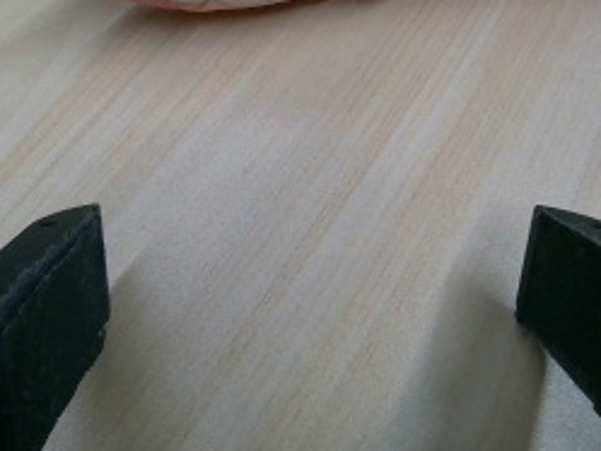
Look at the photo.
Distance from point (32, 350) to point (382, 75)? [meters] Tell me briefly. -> The distance separating point (382, 75) and point (32, 350) is roughly 0.101 m.
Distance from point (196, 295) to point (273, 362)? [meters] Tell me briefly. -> The distance separating point (273, 362) and point (196, 295) is roughly 0.020 m.
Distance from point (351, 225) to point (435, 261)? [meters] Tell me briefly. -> The distance separating point (435, 261) and point (351, 225) is roughly 0.019 m.
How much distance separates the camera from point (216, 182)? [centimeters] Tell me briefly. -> From the viewpoint of this photo, point (216, 182) is 11.4 cm away.
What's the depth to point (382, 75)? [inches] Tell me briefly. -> The range from the camera to point (382, 75) is 5.1 in.
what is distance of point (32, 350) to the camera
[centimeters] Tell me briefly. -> Relative to the camera, point (32, 350) sits at a depth of 6.4 cm.
